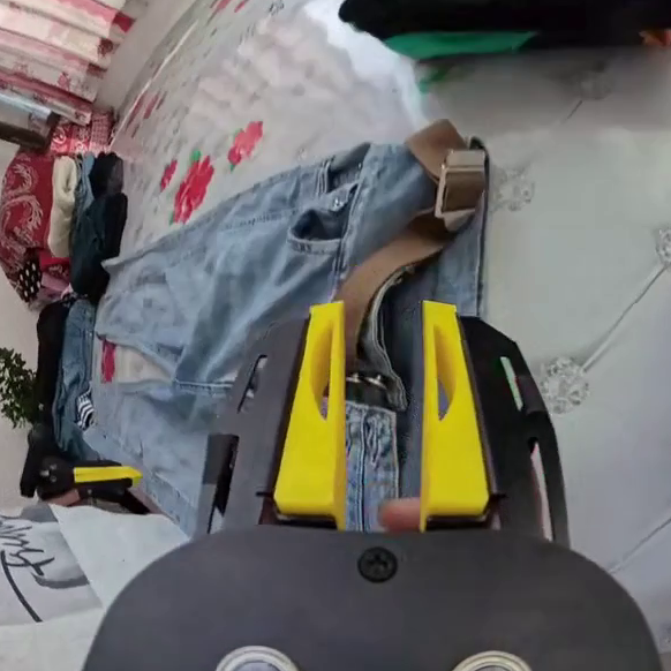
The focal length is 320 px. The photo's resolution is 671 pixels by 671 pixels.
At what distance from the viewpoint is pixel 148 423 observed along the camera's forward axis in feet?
1.931

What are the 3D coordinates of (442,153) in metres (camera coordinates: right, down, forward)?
(0.073, -0.127, 0.198)

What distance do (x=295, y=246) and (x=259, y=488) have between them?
278 millimetres

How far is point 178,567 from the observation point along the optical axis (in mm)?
48

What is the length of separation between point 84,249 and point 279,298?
1.003 meters

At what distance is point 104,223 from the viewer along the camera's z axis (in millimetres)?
880

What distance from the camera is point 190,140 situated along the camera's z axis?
0.643 metres

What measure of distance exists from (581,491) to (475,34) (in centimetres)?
36.6

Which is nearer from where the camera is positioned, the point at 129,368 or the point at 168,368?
the point at 168,368

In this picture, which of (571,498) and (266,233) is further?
(266,233)

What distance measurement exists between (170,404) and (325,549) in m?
0.520

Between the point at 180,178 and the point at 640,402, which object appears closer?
the point at 640,402

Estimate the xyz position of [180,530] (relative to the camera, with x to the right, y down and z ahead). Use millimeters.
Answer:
(-275, 338, 478)

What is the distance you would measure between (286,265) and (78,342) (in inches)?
47.26

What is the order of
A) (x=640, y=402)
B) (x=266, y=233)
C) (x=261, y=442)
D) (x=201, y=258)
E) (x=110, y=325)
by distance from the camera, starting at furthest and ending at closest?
1. (x=110, y=325)
2. (x=201, y=258)
3. (x=266, y=233)
4. (x=640, y=402)
5. (x=261, y=442)

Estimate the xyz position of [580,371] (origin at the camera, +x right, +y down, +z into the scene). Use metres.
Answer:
(0.157, 0.026, 0.172)

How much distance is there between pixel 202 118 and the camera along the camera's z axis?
0.629m

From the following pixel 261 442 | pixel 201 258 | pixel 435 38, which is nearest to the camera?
pixel 261 442

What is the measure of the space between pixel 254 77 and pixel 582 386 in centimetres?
71.1

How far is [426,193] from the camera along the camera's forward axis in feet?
0.756

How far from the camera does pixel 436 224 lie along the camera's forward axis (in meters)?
0.228

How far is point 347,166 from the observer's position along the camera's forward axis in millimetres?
297

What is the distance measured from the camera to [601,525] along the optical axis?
0.482ft
